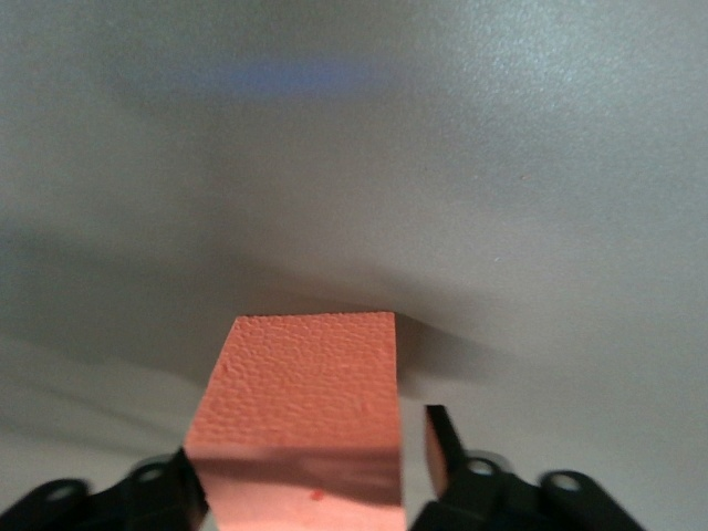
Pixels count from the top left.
**Please report the distance between the fingertips and the orange block at 298,387. (Unit: cm) Leave out the unit.**
4.4

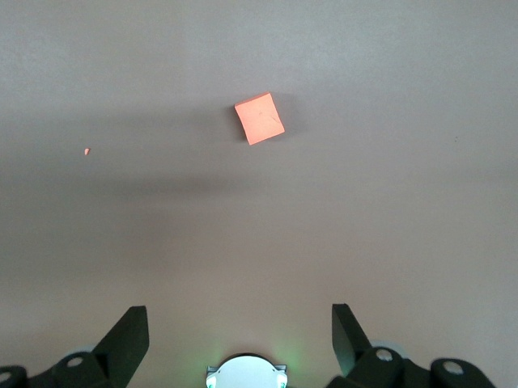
**Please report the distance between the fingertips and the orange block. (Unit: cm) Leave out the unit.**
36.4

